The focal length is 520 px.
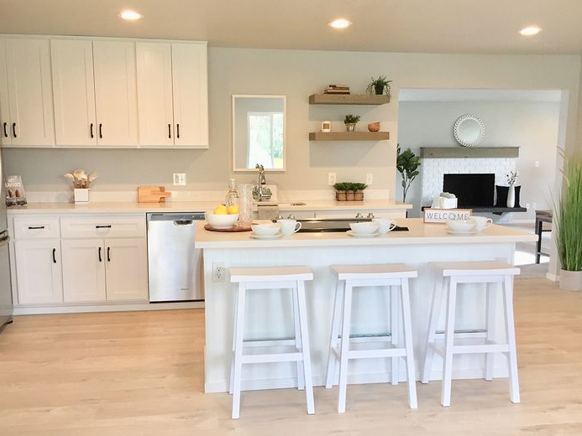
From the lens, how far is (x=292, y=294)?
2868mm

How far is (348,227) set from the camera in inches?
124

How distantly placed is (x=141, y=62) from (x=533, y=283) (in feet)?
14.5

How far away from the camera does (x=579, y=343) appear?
3.71 m

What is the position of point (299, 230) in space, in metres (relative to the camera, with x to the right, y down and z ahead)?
(0.05, 0.08, 3.08)

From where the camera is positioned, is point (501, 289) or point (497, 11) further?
point (497, 11)

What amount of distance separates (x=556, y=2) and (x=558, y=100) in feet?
22.8

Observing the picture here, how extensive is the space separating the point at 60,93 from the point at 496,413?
4043mm

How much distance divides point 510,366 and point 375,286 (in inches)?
32.5

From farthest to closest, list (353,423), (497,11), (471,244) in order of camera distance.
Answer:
(497,11) > (471,244) > (353,423)

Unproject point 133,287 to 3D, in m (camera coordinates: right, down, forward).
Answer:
(-1.33, 0.59, 4.36)

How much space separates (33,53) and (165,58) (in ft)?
3.57

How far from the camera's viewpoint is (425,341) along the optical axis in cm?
303

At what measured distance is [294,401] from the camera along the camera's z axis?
110 inches

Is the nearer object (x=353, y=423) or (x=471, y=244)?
(x=353, y=423)

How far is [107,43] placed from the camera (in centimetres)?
438

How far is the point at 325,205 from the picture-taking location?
183 inches

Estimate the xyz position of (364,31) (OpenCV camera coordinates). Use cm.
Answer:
(59, -151, 418)

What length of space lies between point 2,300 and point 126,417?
1.90m

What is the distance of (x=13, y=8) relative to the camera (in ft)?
11.6

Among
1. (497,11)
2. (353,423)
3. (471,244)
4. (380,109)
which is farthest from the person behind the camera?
(380,109)

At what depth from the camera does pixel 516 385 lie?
2.81 meters

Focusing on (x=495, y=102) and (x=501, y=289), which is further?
(x=495, y=102)
